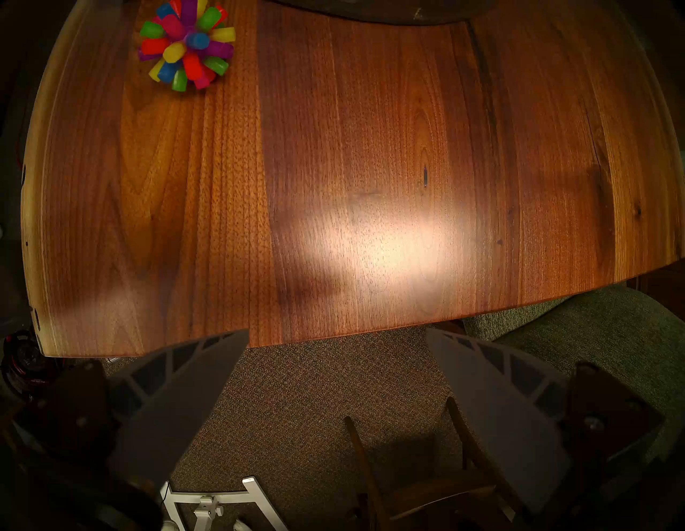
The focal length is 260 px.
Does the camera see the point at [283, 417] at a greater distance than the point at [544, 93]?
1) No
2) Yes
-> 2
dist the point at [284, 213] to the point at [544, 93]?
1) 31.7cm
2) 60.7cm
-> 1
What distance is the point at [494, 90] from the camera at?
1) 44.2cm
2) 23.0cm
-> 2
